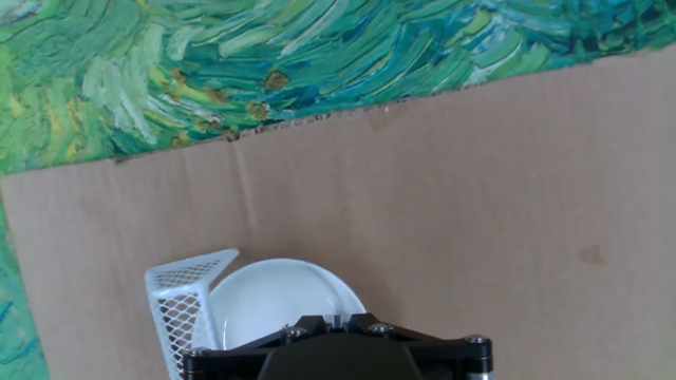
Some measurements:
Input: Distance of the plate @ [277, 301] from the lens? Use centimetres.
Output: roughly 27.1 cm
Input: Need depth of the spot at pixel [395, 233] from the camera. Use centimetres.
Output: roughly 28.1 cm
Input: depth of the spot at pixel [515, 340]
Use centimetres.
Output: roughly 28.2 cm
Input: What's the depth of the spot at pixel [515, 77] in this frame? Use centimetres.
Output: roughly 26.6 cm
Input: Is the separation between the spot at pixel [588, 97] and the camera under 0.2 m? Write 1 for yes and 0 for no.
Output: 0
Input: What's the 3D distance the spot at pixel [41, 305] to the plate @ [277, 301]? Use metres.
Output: roughly 0.160 m
